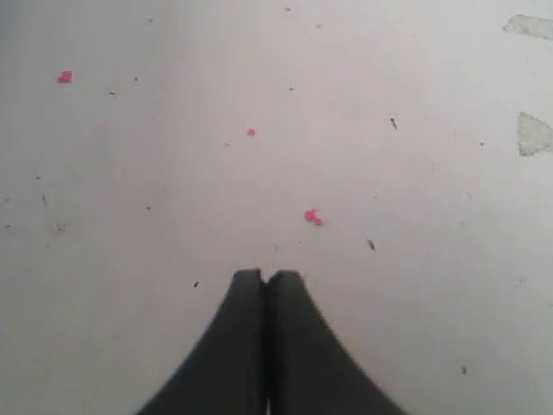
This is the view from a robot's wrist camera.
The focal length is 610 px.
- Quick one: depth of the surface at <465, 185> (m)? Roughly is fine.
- 0.29 m
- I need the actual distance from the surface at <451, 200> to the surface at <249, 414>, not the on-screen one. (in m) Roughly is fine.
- 0.23 m
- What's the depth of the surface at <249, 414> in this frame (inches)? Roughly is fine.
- 3 in
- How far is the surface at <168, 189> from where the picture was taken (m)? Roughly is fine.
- 0.27 m
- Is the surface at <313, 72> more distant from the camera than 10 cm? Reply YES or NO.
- YES
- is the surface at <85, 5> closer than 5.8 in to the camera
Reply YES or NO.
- NO
